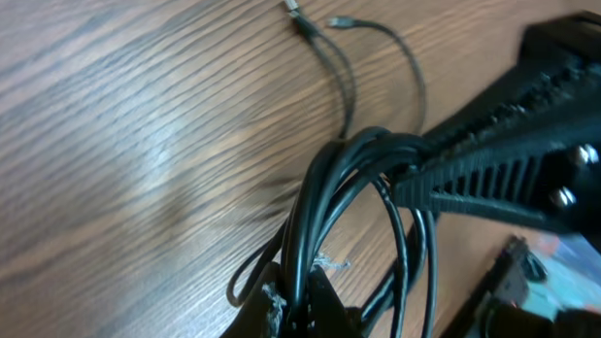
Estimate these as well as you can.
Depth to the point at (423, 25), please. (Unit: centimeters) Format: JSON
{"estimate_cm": 40.3}
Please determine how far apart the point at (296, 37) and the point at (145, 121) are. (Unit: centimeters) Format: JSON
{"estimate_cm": 16.2}
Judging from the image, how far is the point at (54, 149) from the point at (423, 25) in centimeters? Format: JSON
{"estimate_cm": 41.4}
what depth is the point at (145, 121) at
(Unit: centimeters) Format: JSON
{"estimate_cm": 23.8}
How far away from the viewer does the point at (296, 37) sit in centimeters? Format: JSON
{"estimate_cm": 30.7}
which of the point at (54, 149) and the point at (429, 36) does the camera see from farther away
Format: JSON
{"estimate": "point at (429, 36)"}
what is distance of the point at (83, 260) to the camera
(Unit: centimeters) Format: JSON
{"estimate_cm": 21.8}
